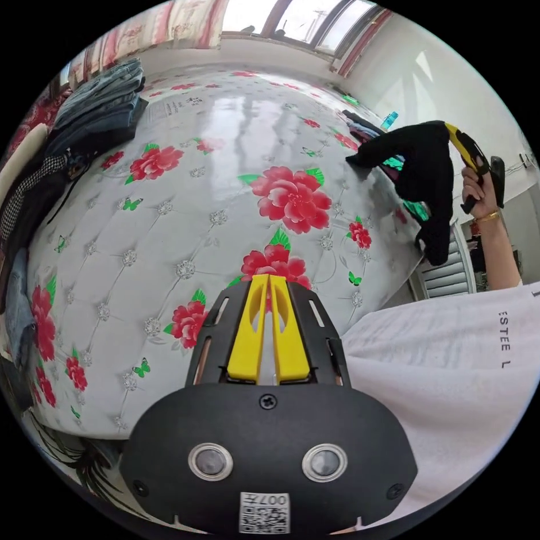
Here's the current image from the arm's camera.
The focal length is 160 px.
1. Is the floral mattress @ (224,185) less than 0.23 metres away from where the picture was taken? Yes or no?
No.
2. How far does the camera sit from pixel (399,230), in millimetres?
Approx. 492 millimetres.
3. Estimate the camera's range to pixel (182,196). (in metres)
Approx. 0.315 metres.
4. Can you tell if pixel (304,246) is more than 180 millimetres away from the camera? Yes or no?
Yes.
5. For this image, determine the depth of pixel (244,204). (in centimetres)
Approx. 34.5 centimetres.
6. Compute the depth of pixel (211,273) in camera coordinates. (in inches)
Approx. 11.5 inches.
